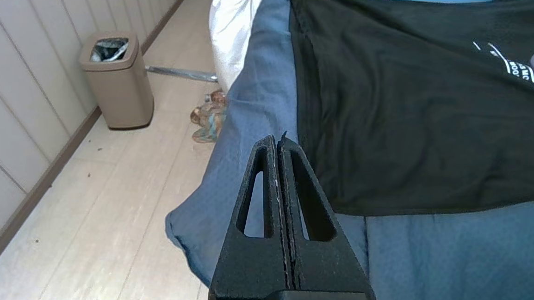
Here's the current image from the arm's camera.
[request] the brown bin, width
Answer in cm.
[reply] 20.7 centimeters
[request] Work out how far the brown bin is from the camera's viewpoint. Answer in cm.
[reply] 107.9 centimeters
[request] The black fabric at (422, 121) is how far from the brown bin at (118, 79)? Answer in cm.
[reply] 101.1 centimeters
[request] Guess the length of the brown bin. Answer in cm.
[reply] 38.1 centimeters
